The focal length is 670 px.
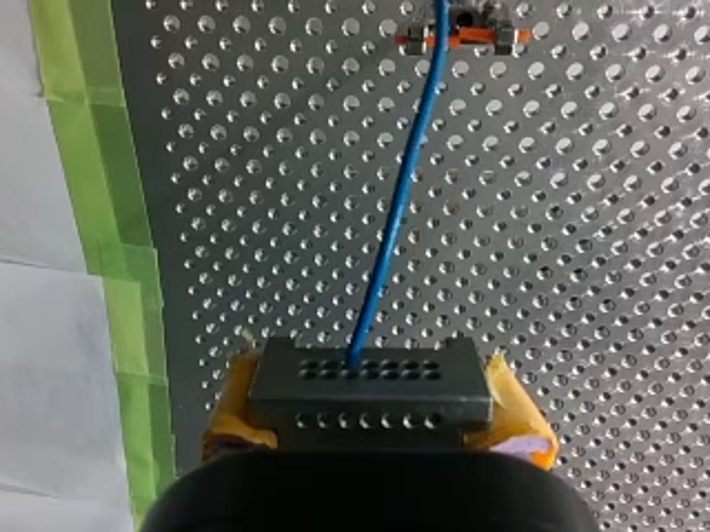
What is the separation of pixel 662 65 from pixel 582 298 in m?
0.14

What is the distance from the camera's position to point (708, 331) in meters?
0.41

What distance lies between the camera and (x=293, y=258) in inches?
17.10

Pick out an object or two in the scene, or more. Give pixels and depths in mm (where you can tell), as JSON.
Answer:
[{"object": "orange-tipped clip", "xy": [462, 36]}, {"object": "worktop", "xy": [609, 222], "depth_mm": 391}, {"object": "connector", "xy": [356, 355]}]

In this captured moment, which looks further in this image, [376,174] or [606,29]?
[376,174]

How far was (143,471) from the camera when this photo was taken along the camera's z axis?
54.2 centimetres

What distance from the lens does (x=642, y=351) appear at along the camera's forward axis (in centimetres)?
42.6

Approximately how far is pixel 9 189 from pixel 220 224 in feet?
0.46

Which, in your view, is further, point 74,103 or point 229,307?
point 229,307

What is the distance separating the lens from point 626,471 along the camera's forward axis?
47.1 centimetres

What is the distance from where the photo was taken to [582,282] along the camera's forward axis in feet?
1.34

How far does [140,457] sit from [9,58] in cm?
30.9

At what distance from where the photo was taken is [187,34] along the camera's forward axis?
376mm

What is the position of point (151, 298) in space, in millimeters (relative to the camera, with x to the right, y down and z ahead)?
(-140, 22, 462)

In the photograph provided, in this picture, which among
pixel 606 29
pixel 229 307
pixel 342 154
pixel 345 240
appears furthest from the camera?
pixel 229 307

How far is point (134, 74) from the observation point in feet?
1.28

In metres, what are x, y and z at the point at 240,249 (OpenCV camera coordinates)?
(-0.074, -0.011, 0.434)

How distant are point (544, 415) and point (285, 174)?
0.24 meters
